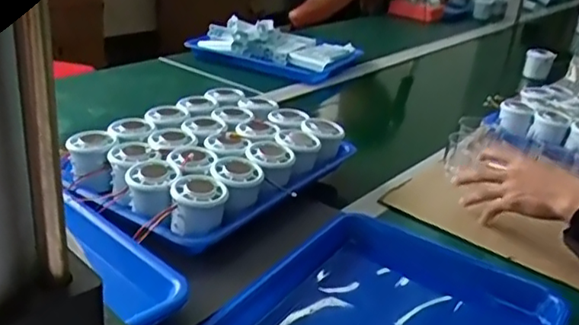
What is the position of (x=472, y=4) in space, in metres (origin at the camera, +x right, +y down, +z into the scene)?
(0.566, -0.487, 1.849)

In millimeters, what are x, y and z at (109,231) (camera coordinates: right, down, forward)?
(-175, 66, 579)

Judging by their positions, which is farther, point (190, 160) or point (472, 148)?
point (472, 148)

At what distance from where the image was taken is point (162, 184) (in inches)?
23.82

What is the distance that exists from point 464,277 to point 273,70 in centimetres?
72.9

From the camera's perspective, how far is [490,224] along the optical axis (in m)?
0.75

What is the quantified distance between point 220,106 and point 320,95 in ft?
1.57

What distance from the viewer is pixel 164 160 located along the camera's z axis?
65.9 centimetres

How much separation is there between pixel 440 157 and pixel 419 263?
0.26 metres

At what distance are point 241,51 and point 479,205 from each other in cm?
68.3

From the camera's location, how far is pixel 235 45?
1.26 metres

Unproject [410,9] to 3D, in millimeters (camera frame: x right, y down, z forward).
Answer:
(359, -455, 1780)

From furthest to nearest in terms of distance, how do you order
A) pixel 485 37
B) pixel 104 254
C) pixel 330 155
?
1. pixel 485 37
2. pixel 330 155
3. pixel 104 254

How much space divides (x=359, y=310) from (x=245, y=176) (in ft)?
0.60

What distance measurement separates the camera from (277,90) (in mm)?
1202

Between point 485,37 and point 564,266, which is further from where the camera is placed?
point 485,37

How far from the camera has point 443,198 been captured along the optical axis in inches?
30.17

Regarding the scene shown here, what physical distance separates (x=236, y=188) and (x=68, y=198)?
0.561ft

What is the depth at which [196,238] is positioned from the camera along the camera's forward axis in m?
0.60

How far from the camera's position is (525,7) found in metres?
2.08

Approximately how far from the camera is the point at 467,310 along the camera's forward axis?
24.38 inches

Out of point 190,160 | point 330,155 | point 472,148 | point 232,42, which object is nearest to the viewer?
point 190,160

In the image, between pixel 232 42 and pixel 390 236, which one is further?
pixel 232 42
